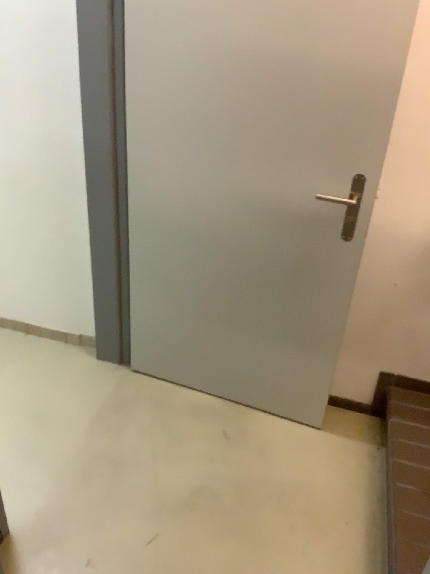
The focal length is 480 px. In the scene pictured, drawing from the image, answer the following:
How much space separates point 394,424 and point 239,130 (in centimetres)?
125

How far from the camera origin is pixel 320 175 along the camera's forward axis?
5.30ft

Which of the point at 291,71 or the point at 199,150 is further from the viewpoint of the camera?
the point at 199,150

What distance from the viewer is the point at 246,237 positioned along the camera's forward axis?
1.81 metres

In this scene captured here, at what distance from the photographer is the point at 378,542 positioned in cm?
160

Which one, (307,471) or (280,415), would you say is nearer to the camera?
(307,471)

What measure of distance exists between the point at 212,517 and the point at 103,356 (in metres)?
1.01

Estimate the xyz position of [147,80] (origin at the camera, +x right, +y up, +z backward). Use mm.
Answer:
(-236, 710, -1707)

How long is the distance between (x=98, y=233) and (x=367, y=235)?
3.72 ft

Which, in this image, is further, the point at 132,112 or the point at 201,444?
the point at 201,444

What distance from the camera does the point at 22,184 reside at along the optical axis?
7.08ft

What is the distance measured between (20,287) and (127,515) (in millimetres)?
1318

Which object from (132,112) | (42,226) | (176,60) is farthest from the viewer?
(42,226)

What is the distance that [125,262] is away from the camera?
2109 millimetres

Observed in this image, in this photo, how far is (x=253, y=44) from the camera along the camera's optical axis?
4.99 feet

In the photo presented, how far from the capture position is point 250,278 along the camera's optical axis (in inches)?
73.9

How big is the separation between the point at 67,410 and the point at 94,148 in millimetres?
1106

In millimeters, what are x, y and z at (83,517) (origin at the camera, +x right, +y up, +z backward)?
(-441, -796, -1614)

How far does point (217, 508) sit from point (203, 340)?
682 millimetres

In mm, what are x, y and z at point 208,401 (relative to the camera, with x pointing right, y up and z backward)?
(-26, -543, -2166)

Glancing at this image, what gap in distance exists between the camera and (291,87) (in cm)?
153

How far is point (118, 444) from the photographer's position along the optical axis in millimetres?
1908

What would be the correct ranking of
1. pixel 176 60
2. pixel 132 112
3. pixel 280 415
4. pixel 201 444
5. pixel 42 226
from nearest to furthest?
1. pixel 176 60
2. pixel 132 112
3. pixel 201 444
4. pixel 280 415
5. pixel 42 226
